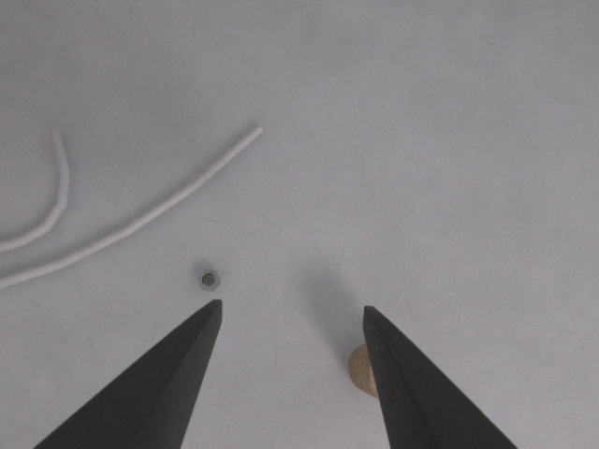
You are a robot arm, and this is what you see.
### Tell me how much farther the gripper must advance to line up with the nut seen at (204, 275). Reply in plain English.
7.9 cm forward.

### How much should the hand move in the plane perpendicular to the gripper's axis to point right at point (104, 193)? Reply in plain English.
Move 13.1 cm left and 3.4 cm up.

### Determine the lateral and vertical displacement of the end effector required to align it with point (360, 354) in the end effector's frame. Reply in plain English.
About 3.9 cm right and 5.3 cm down.

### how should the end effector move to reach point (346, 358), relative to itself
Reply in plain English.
Looks like 3.3 cm right, 6.7 cm down and 6.5 cm forward.

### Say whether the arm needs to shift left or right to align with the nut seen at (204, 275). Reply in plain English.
It's left for the nut seen at (204, 275).

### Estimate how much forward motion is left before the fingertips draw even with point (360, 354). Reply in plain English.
Roughly 4.8 cm ahead of the tips.

